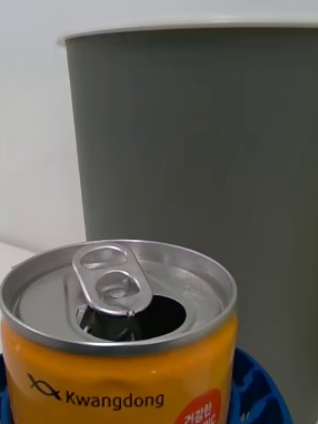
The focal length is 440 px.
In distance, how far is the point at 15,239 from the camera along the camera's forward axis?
541mm

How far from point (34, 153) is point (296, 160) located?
1.169 ft

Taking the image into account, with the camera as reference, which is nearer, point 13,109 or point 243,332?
point 243,332

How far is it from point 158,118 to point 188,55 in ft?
0.093

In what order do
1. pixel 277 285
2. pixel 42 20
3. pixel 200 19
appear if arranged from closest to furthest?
1. pixel 277 285
2. pixel 200 19
3. pixel 42 20

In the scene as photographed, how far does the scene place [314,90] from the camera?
0.571 ft

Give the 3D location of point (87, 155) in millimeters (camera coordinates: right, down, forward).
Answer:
(-37, -29, 221)

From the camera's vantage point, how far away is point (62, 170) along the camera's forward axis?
467 mm

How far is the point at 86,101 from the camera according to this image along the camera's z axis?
0.675 feet

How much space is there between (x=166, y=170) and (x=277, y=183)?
4.8 cm

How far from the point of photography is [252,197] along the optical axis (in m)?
0.193

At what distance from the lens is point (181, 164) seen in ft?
0.627

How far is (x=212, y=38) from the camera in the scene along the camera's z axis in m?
0.165

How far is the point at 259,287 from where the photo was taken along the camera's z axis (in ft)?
0.697

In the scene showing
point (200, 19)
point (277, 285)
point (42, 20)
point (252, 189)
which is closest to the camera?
point (252, 189)

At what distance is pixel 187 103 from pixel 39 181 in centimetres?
34.5

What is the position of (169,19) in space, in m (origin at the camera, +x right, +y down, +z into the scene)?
(0.008, -0.159, 0.356)

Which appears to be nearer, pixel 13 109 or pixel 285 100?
pixel 285 100

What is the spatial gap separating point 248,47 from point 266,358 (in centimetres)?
15.3

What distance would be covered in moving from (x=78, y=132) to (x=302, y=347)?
0.163 m

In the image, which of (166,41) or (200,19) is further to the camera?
(200,19)

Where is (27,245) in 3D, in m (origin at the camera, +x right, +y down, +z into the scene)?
(-0.164, 0.041, 0.532)

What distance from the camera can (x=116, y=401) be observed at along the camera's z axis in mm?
118
